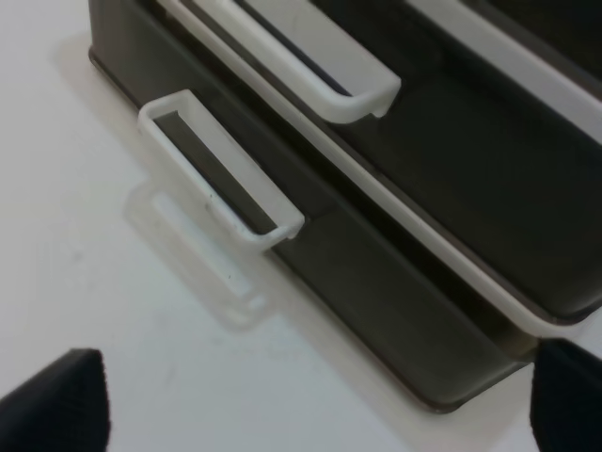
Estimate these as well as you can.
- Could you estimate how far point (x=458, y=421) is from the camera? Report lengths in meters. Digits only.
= 0.332
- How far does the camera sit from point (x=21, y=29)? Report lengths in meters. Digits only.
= 0.409
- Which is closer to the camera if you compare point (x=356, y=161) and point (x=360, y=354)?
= point (x=356, y=161)
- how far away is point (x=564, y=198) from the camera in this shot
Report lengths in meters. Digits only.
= 0.193
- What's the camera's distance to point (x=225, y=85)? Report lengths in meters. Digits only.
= 0.304
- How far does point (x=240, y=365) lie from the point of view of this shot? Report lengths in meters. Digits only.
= 0.317
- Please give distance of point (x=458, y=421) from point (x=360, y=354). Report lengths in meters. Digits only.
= 0.067
